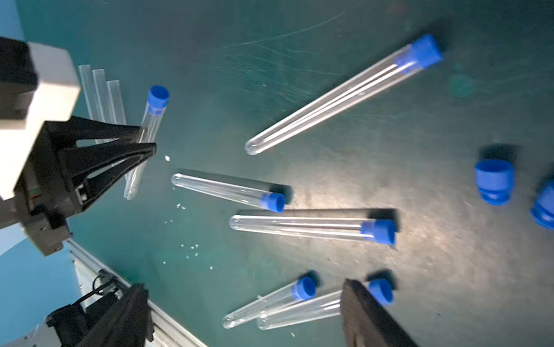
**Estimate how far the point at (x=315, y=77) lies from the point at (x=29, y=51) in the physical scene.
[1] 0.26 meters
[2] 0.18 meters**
[2]

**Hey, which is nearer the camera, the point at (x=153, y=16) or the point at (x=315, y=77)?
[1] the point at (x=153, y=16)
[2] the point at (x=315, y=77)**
[2]

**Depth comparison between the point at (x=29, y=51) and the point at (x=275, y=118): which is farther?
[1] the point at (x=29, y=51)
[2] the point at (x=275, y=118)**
[2]

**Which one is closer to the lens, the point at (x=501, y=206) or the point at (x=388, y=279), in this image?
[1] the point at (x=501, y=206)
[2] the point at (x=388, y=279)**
[1]

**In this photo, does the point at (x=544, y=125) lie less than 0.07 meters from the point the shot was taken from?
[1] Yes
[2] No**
[2]

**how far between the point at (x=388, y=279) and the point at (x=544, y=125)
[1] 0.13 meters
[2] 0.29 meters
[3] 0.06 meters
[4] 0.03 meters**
[1]

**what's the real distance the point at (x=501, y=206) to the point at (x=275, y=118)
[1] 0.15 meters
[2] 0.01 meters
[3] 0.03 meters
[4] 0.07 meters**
[1]

